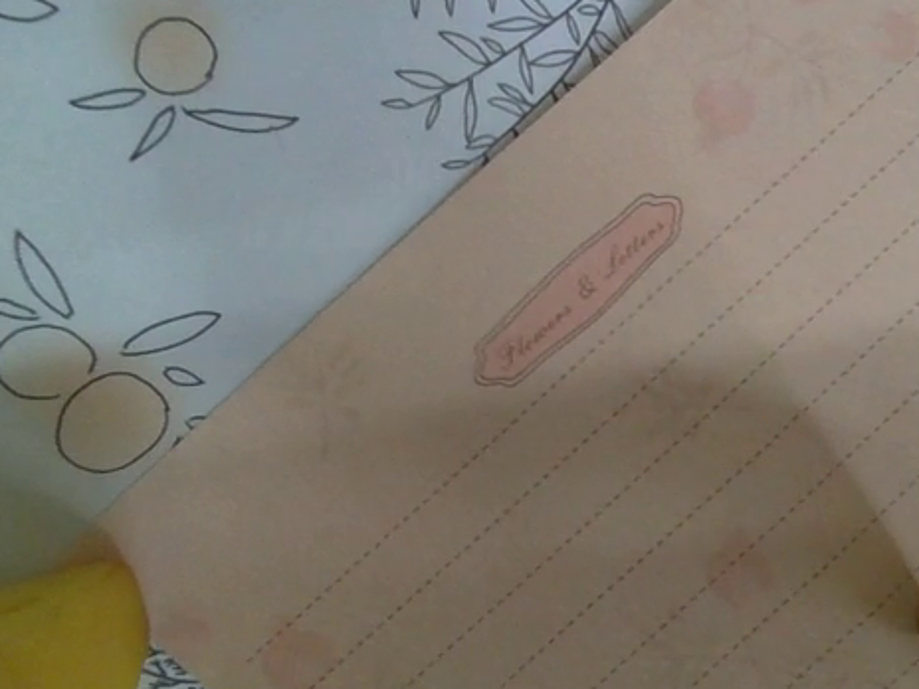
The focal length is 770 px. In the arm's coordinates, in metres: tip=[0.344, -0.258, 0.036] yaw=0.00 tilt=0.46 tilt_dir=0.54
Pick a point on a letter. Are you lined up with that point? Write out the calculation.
Letter: at (664, 432)
Spot straight below the gripper: (485, 540)
Offset right in the image ~ 0.023 m
Offset up in the image ~ 0.015 m
Image right, in the arm's axes = (cos(yaw), sin(yaw)) = (cos(0.00), sin(0.00)) = (1.000, 0.000)
Image up, in the arm's axes = (-sin(yaw), cos(yaw)) = (0.000, 1.000)
Move = offset right * image right + offset up * image up = 0.023 * (1.000, 0.000) + 0.015 * (0.000, 1.000) = (0.023, 0.015) m
New position = tip + move = (0.344, -0.258) + (0.023, 0.015) = (0.367, -0.243) m
Length of the move = sqrt(0.023**2 + 0.015**2) = 0.027 m
Lined up (within 0.02 m)? 0.027 >= 0.02, so no
